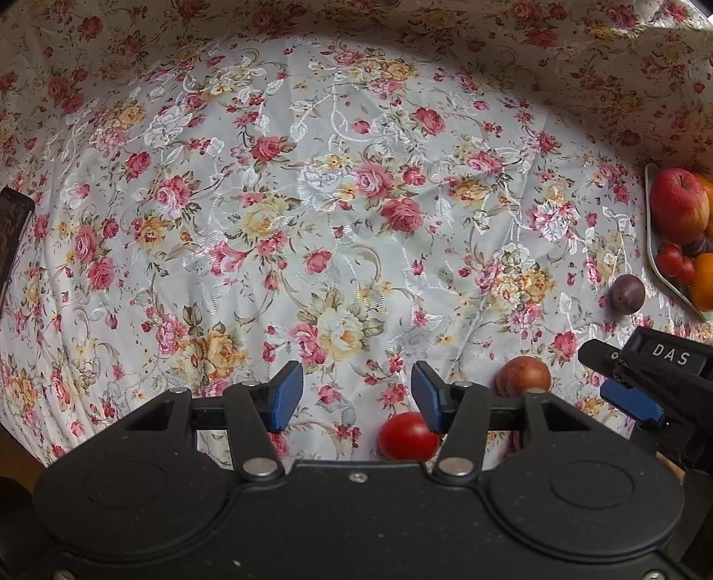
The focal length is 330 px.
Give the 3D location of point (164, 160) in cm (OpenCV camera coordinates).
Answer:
(-14.6, -9.7, 20.4)

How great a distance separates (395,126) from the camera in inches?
8.73

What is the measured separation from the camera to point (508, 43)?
0.215m

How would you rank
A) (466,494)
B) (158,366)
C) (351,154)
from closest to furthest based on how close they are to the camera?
(466,494) < (158,366) < (351,154)

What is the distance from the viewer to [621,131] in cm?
24.1

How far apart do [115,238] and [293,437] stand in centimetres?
18.8

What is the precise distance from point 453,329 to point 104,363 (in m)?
0.244

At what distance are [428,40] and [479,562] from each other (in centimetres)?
34.5

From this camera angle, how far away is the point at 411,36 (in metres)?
0.240

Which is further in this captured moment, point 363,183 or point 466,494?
point 363,183

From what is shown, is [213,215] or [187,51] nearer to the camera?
[213,215]

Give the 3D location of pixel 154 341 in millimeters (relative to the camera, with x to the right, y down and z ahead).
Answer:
(-135, 33, 187)

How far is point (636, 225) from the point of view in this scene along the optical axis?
9.56 inches

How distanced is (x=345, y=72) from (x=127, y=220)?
0.670ft

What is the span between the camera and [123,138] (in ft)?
0.672

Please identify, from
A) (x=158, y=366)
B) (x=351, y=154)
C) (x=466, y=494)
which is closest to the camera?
(x=466, y=494)

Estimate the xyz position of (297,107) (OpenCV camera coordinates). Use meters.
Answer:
(-0.047, -0.138, 0.221)

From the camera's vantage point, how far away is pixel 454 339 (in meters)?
0.206

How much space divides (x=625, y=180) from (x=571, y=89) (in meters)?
0.110

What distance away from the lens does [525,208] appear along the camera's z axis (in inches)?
8.93

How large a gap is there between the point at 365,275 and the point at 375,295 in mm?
14

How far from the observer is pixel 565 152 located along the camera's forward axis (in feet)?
0.793

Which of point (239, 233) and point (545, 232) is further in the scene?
point (545, 232)
